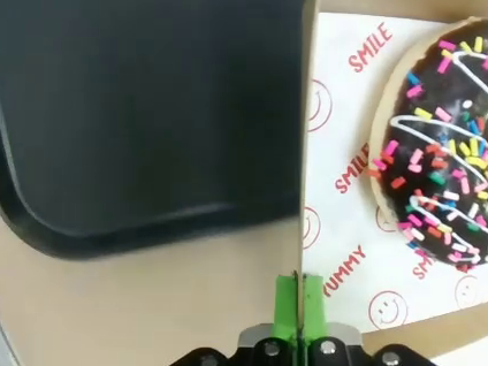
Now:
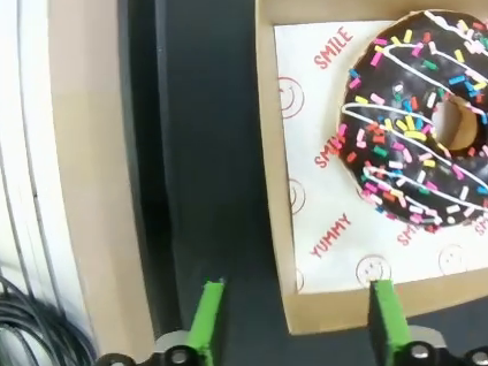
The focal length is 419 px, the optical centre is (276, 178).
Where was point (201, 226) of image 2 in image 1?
[7, 67]
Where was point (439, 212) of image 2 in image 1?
moved
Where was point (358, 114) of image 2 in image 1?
moved
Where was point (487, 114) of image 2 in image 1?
moved
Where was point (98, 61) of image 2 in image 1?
out of view
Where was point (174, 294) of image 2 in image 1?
out of view
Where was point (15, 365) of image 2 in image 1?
out of view
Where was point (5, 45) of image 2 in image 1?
out of view
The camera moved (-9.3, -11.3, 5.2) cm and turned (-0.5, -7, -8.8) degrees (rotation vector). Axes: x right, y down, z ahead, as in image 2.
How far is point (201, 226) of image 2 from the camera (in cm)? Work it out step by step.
Same point in image 1: (7, 67)
Lens distortion: too large to triangulate
Depth by eye ≈ 18.1 cm
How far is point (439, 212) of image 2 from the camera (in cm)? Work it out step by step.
Same point in image 1: it moved, so can't triangulate
Depth by eye ≈ 15.9 cm
